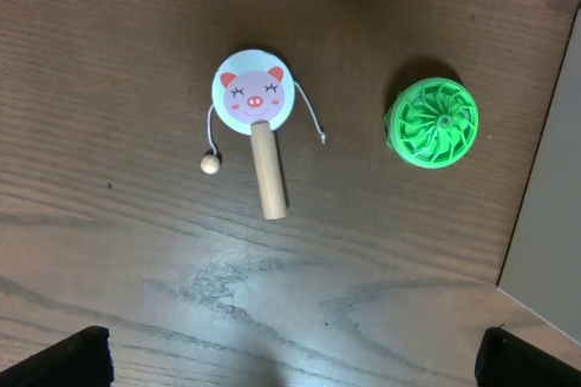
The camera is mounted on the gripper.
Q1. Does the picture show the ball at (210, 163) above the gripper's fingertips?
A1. yes

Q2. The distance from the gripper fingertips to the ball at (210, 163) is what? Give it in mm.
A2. 164 mm

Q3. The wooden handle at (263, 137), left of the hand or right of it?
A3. left

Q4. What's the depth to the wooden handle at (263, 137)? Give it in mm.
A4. 231 mm

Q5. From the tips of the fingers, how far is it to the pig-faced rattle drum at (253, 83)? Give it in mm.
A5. 174 mm

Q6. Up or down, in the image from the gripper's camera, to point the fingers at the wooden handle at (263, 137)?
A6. up

